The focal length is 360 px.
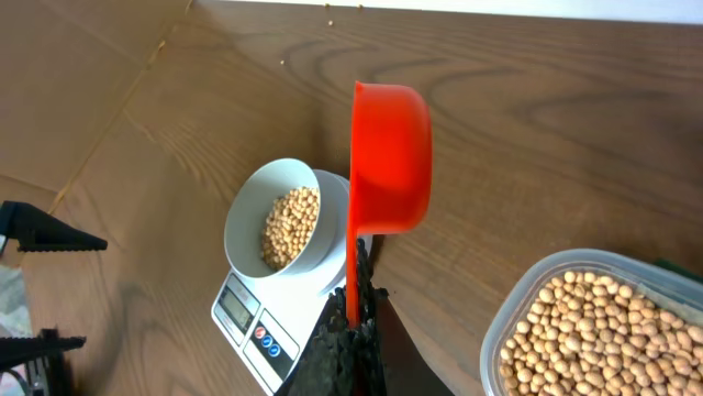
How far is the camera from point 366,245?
34.9 cm

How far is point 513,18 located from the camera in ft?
1.231

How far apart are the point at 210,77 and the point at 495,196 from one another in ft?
1.985

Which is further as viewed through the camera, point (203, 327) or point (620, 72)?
point (203, 327)

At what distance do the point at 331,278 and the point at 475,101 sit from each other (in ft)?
0.748

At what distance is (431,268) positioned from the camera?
32.2 cm

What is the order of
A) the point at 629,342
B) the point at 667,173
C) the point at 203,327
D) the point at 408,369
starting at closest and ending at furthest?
the point at 408,369
the point at 629,342
the point at 667,173
the point at 203,327

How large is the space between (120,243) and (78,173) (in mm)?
401

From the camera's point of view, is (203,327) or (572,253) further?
(203,327)

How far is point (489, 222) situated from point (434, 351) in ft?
0.388

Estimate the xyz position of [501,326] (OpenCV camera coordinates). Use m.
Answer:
(0.092, 0.078, 0.212)

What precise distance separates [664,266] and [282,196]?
325 millimetres

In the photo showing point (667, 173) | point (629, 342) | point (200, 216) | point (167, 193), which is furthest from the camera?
point (167, 193)

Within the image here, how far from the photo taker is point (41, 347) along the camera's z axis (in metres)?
0.293

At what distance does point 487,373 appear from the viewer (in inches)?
8.10

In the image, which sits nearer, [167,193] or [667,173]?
[667,173]

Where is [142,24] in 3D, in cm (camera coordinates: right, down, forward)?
(-51.0, -42.4, 87.5)

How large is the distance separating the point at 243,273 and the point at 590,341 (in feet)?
0.873

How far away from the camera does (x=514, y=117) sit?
33.4 centimetres

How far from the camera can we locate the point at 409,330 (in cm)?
31.2

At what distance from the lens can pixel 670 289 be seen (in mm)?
182

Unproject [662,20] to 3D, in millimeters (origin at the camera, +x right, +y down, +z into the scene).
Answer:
(262, -146, 295)

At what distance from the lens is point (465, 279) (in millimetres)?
303
